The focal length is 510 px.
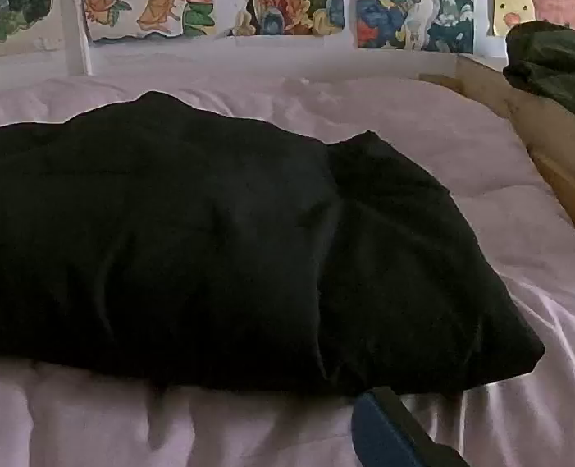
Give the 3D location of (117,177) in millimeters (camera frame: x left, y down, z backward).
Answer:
(92, -31, -264)

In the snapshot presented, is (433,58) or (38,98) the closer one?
(38,98)

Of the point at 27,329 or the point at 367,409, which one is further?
the point at 27,329

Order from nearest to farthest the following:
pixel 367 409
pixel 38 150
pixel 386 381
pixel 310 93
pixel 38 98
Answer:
pixel 367 409 < pixel 386 381 < pixel 38 150 < pixel 38 98 < pixel 310 93

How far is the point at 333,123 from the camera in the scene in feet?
2.53

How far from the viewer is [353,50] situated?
0.95 metres

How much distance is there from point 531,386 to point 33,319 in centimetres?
27.2

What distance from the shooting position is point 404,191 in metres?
0.32

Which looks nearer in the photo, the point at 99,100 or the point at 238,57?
the point at 99,100

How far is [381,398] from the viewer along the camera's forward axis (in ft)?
0.36

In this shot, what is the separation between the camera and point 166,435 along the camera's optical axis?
239 millimetres

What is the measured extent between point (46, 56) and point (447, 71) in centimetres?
83.4

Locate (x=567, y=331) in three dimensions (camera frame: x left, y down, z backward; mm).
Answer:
(-191, 61, -294)

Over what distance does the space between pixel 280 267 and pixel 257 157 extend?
10.7 centimetres

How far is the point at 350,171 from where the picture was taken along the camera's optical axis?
367 mm

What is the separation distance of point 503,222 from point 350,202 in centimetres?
23.0

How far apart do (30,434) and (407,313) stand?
20.1 centimetres

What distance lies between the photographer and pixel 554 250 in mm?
413

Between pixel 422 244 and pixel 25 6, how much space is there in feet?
3.15

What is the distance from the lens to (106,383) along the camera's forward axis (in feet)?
0.86

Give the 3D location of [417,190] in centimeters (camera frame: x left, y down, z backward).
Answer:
(-8.6, -2.7, -32.2)

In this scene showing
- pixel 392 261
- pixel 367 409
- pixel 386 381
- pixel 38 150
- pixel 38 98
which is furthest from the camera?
pixel 38 98

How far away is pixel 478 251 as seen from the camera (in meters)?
0.26
